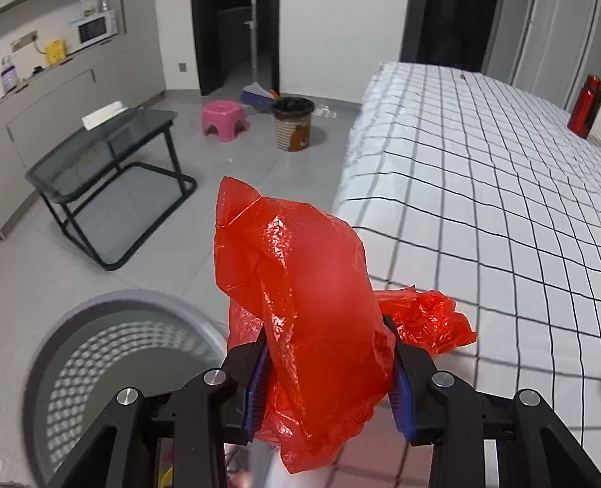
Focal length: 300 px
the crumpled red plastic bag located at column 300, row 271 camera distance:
9 centimeters
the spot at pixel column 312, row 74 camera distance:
205 centimeters
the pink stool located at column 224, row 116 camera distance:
171 centimeters
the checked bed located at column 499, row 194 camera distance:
30 centimeters
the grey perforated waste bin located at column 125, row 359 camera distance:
29 centimeters
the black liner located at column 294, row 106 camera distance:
167 centimeters
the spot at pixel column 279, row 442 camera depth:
9 centimeters
